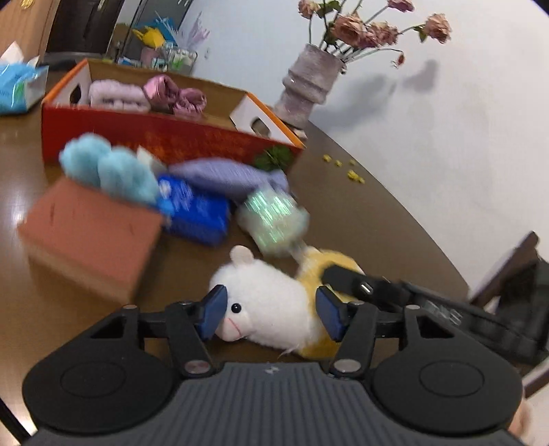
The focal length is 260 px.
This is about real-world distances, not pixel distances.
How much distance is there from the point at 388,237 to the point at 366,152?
409mm

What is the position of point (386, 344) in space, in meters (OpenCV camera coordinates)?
(0.121, 0.125, 0.240)

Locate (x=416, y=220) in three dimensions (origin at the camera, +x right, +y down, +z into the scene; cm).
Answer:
(40.6, -2.5, 65.3)

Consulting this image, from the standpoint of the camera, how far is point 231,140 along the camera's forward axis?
28.2 centimetres

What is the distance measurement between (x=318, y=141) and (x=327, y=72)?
0.670ft

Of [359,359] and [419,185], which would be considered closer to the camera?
[359,359]

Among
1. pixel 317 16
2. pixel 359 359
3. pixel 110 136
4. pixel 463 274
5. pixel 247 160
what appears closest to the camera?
pixel 359 359

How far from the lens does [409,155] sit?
651 mm

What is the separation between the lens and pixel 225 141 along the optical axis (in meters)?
0.279

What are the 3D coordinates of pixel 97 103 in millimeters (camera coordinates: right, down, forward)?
(-261, -186, 280)

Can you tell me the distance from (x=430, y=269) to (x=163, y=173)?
505 mm

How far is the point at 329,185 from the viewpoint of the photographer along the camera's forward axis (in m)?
0.486

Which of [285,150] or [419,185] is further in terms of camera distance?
[419,185]

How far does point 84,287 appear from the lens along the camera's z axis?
14.2 centimetres

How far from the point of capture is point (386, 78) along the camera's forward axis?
66.0 cm

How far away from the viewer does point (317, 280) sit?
17.9 cm

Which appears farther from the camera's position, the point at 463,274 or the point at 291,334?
the point at 463,274

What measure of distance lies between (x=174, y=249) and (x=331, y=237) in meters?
0.213

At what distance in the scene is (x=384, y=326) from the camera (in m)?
0.091

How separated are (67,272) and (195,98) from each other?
14.36 inches

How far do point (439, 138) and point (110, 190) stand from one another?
745 mm

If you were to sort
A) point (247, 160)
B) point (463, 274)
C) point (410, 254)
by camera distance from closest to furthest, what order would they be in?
point (247, 160)
point (410, 254)
point (463, 274)

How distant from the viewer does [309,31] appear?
2.629ft
